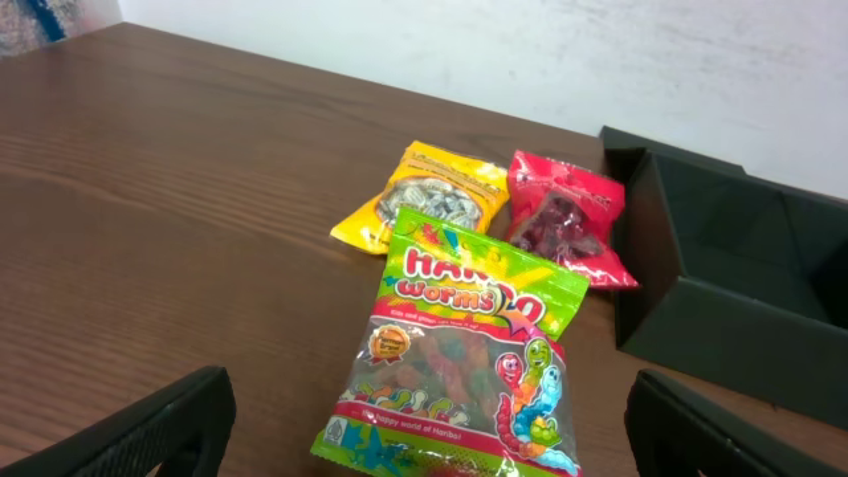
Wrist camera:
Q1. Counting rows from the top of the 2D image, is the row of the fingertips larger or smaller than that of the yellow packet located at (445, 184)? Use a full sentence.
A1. The row number is larger for the fingertips.

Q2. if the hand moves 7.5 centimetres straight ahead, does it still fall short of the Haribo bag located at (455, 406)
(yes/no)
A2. yes

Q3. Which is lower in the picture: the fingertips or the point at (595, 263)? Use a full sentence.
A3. The fingertips are lower in the picture.

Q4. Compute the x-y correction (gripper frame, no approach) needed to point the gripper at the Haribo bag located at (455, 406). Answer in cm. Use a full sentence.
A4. The in-plane displacement from the gripper axis to the Haribo bag located at (455, 406) amounts to 1.6 centimetres to the right and 11.2 centimetres down.

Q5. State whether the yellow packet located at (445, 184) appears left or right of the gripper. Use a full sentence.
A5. Relative to the gripper, the yellow packet located at (445, 184) is on the right.

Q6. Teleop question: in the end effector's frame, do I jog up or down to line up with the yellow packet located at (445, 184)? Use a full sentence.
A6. For pointing at the yellow packet located at (445, 184), the required vertical shift in the gripper frame is down.

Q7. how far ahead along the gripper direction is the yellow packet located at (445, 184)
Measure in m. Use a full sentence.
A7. The approach-axis offset between the TCP and the yellow packet located at (445, 184) is 0.285 metres.

